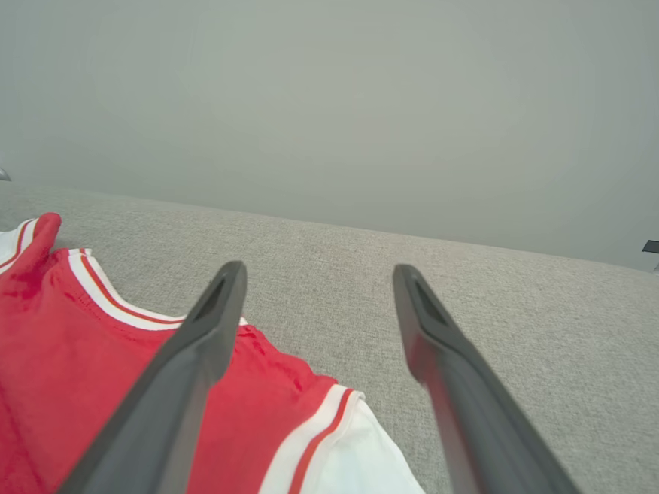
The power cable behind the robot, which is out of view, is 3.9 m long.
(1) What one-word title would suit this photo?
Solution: Laundry
(2) Please report the distance between the lens and the surface at (606, 243). I need it in centimetres.
Solution: 57.7 cm
(3) I'm trying to figure out if the surface at (31, 135) or the surface at (183, 374) is closer to the camera. Which?
Solution: the surface at (183, 374)
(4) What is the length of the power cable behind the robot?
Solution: The power cable is 3.9 m long.
(5) Would you say the plain pale wall seen at (308, 82) sits under 80 cm away from the camera?
Solution: yes
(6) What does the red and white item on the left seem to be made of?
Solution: It seems to be made of fabric.
(7) what is distance of the surface at (599, 25) to the camera
I need it in centimetres.
Solution: 42.3 cm
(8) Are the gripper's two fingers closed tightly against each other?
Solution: No, they're apart.
